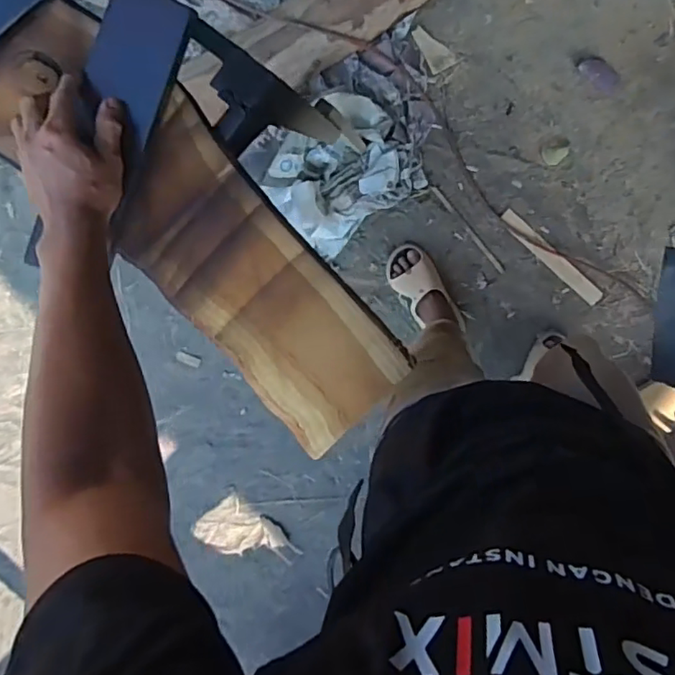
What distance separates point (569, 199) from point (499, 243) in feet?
0.67

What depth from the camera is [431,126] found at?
1.32 metres

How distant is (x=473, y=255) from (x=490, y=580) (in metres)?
1.18

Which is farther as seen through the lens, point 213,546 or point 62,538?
point 213,546

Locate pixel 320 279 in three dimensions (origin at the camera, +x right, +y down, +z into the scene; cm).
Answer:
(-1.4, -6.9, 64.7)

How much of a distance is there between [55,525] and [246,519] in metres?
1.24

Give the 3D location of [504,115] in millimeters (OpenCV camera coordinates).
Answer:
(407, -543, 1290)

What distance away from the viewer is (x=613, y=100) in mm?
1225

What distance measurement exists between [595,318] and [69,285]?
1237 millimetres

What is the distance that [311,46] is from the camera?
1.25 m

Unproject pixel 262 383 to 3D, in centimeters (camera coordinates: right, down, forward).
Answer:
(-7.7, 4.6, 67.4)

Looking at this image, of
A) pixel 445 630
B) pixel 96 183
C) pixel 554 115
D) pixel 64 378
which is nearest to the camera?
pixel 445 630

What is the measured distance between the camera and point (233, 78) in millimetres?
606

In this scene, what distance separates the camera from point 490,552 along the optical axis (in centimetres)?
29.8

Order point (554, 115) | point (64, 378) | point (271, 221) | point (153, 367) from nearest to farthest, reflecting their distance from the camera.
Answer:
1. point (64, 378)
2. point (271, 221)
3. point (554, 115)
4. point (153, 367)

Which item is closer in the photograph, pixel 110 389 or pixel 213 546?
pixel 110 389

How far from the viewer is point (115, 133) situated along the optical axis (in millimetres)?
575

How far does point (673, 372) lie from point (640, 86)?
3.193ft

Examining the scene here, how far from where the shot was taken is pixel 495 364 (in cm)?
143.8

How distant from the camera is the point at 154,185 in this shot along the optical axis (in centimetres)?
63.2

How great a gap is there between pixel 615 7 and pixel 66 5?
1.12 m

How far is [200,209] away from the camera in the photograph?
63.2 centimetres

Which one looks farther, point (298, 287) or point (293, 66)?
point (293, 66)
